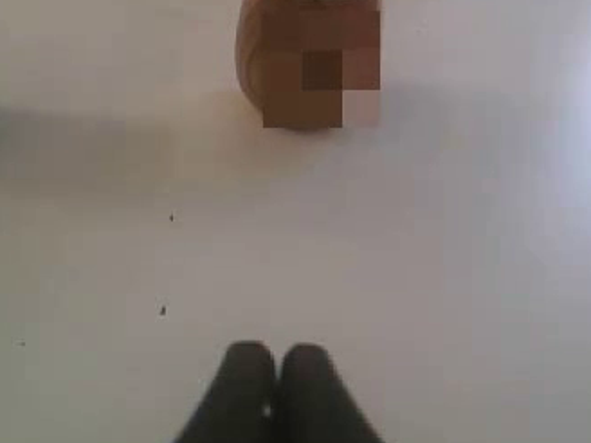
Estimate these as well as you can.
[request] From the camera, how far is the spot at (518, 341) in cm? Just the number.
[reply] 36.0
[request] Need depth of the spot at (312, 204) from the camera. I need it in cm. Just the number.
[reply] 41.6
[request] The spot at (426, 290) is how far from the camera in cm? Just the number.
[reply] 37.7
